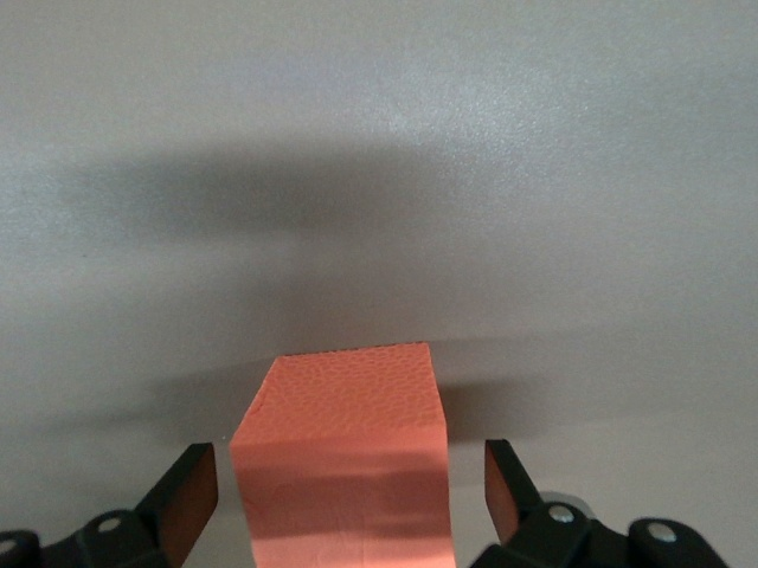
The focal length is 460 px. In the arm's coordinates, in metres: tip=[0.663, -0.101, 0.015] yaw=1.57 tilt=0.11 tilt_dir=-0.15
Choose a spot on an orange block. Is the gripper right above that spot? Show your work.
Orange block: at (340, 438)
Where the gripper would land: (351, 452)
Error right in the image ≈ 0.001 m
Error up in the image ≈ 0.030 m
Image right, in the arm's axes = (cos(yaw), sin(yaw)) = (cos(1.57), sin(1.57)) = (0.001, 1.000)
Image up, in the arm's axes = (-sin(yaw), cos(yaw)) = (-1.000, 0.001)
Move = error right × image right + error up × image up = 0.001 × (0.001, 1.000) + 0.030 × (-1.000, 0.001) = (-0.030, 0.001) m
New position = tip + move = (0.663, -0.101) + (-0.030, 0.001) = (0.633, -0.100) m
Distance to move = √((-0.030)² + 0.001²) = 0.030 m
Lined up (within 0.02 m)? 0.030 ≥ 0.02, so no
